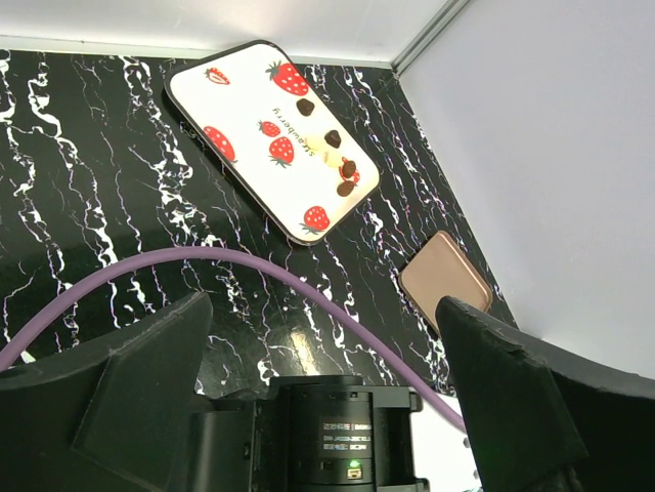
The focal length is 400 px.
1. camera to the point at x=140, y=431 distance pls
In centimetres, please. Answer in JSON.
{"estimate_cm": 9.4}
2. the depth at the point at x=125, y=118, in centimetres? Answer in JSON.
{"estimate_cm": 56.9}
3. Which one is more distant from the lens: the point at x=411, y=176 or the point at x=379, y=440? Answer in JSON.
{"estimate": "point at x=411, y=176"}
4. Now find how far the point at x=125, y=118 is from the point at x=140, y=431. In centimetres, please. Answer in JSON.
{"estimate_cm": 58.4}
5. Find the distance between the point at x=606, y=344 and the camera. In centimetres, please. Answer in JSON.
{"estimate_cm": 78.6}
6. The point at x=325, y=327: less than 30 centimeters from camera? Answer in JSON.
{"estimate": false}
7. The point at x=628, y=166 — depth, in centimetres? Answer in JSON.
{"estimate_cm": 68.7}
